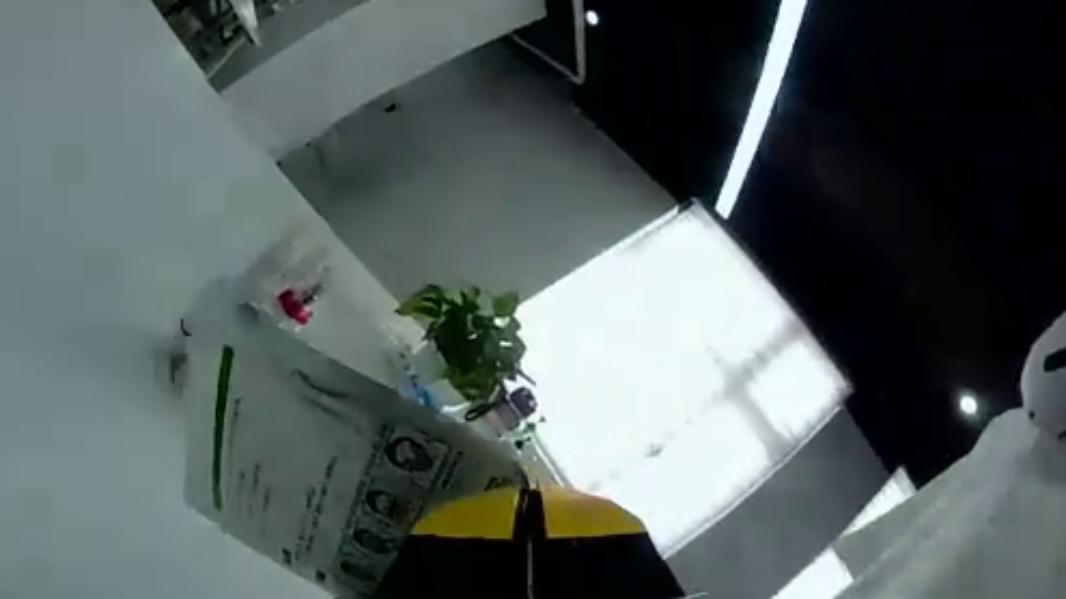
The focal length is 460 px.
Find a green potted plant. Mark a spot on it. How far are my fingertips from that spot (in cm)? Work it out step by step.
Where the fingertips would meet: pixel (513, 455), depth ≈ 12.4 cm
Green potted plant: pixel (470, 324), depth ≈ 113.3 cm
Ahead = object depth − fingertip depth = 113.3 − 12.4 = 100.9 cm
Right of the fingertips ≈ -12.7 cm
Down from the fingertips ≈ 6.1 cm
Straight-line distance = √(ahead² + right² + down²) = √(100.9² + (-12.7)² + 6.1²) = 101.9 cm
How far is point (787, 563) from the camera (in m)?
1.925
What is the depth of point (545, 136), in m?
3.220
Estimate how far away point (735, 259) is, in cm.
273.4
